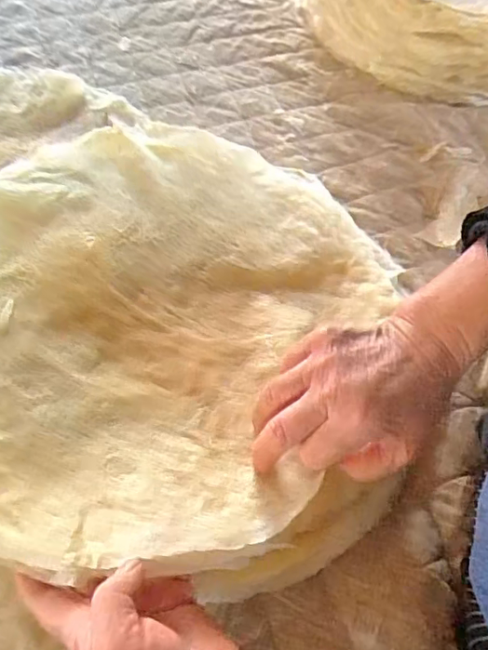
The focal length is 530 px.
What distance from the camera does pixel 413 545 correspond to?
352mm

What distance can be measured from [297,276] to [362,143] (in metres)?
0.200

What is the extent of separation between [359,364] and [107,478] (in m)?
0.170

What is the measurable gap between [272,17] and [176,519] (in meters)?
0.591

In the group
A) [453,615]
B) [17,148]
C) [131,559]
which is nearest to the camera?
[131,559]

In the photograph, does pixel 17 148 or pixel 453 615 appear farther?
pixel 17 148

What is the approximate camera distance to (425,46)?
1.809 feet

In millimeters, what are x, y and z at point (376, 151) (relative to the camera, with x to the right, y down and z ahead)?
(136, -178, 550)

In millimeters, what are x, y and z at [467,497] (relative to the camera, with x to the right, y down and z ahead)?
(159, 124, 373)

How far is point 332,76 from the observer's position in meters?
0.596

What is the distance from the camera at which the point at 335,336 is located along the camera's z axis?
12.74 inches

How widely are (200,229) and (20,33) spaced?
0.355m

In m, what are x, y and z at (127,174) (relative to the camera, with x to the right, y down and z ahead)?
(-0.101, -0.129, 0.458)

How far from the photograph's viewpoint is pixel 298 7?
64.3 centimetres

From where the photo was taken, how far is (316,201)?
1.550 ft

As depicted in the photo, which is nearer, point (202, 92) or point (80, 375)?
point (80, 375)

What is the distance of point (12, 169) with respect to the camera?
0.438 metres

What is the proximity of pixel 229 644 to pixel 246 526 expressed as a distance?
2.47 inches

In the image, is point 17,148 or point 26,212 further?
point 17,148

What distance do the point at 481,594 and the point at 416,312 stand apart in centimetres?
15.8

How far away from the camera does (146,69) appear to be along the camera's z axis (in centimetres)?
58.5

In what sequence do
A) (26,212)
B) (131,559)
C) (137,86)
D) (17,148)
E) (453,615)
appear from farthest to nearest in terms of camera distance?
1. (137,86)
2. (17,148)
3. (26,212)
4. (453,615)
5. (131,559)

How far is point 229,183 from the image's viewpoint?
0.470 meters
